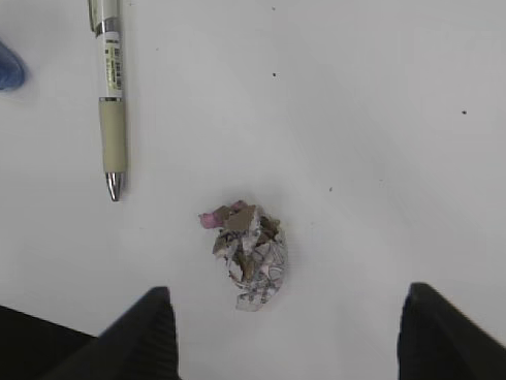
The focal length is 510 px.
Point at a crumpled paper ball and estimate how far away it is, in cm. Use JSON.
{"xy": [250, 254], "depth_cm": 26.7}
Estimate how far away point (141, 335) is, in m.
0.094
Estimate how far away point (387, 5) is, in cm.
26.3
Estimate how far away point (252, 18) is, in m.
0.267
